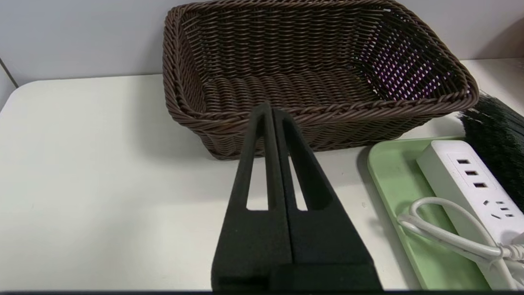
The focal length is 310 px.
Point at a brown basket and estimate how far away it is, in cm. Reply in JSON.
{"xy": [340, 57], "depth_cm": 44.2}
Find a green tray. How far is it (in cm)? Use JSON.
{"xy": [447, 272], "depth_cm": 26.9}
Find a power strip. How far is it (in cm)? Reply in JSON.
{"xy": [464, 184], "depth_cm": 29.2}
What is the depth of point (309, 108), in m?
0.268
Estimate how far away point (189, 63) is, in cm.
37.6
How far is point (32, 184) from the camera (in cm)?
32.1
